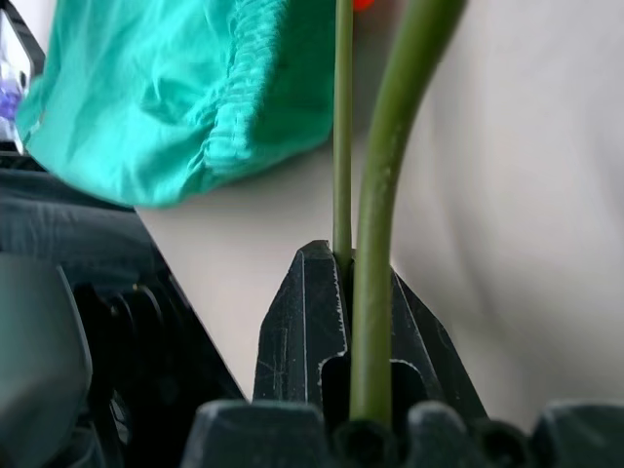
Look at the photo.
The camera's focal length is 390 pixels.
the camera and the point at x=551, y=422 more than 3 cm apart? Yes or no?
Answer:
Yes
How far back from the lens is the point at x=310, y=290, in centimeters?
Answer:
6.9 cm
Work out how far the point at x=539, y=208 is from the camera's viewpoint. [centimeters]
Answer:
9.6 cm
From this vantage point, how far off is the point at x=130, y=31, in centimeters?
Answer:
21.5 cm
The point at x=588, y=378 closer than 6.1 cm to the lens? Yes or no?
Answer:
No
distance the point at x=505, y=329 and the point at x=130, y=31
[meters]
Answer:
0.235 m
